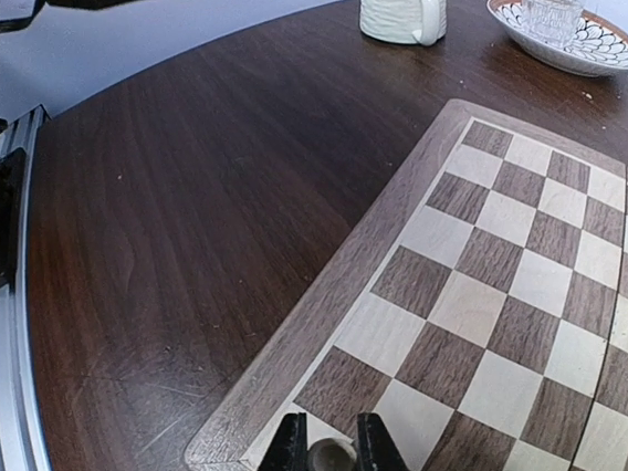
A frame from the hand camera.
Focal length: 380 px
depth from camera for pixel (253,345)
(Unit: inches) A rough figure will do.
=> The depth is 7 inches.
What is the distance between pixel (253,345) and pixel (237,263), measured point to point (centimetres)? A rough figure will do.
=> Straight line: 5 centimetres.
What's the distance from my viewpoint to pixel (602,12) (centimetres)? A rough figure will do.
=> Estimated at 36 centimetres.
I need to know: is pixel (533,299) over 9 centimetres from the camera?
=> yep
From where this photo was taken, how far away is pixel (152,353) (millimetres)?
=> Estimated at 188 millimetres.
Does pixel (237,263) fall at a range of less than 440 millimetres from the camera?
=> yep
